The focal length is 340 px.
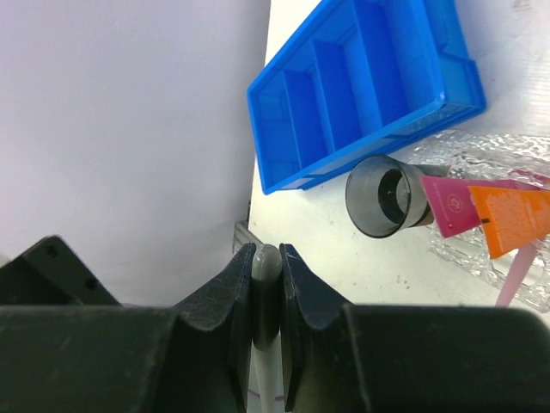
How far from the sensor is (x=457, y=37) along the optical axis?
1.112ft

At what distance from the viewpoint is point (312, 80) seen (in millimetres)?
569

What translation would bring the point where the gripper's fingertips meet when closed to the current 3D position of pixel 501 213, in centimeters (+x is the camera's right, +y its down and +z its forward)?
(14.4, -1.3, 5.8)

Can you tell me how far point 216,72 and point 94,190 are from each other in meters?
0.36

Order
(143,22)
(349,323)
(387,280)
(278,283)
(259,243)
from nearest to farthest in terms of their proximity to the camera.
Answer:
(349,323)
(278,283)
(387,280)
(143,22)
(259,243)

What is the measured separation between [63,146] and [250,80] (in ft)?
1.35

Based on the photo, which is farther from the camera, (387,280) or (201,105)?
(201,105)

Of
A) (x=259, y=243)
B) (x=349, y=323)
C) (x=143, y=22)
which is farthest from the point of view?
(x=259, y=243)

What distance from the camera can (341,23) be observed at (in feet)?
1.48

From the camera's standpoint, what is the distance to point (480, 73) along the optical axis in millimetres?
343

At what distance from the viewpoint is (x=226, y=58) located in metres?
0.73

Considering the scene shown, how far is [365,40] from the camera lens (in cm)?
39.9

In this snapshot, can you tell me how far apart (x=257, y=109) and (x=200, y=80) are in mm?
196

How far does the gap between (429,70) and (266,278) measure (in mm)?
279

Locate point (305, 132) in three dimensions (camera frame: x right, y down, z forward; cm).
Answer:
(5.2, -11.6, 54.6)

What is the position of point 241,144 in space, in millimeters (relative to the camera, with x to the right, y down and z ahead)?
(-77, -147, 815)

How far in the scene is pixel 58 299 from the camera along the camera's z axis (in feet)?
0.69

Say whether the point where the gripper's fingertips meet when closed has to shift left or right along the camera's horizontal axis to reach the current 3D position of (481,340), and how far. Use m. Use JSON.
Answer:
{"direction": "right", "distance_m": 0.022}

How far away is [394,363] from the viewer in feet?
0.10

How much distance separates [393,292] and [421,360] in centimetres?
47.0

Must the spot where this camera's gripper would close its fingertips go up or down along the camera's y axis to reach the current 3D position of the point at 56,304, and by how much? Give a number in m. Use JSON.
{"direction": "down", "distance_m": 0.043}

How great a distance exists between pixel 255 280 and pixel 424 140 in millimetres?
360

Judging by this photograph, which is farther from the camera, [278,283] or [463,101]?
[463,101]

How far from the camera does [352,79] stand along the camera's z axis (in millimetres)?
492

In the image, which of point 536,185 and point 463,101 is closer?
point 536,185

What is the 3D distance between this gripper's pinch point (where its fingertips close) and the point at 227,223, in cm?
73.3

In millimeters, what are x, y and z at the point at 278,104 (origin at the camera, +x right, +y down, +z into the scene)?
(9, -184, 617)
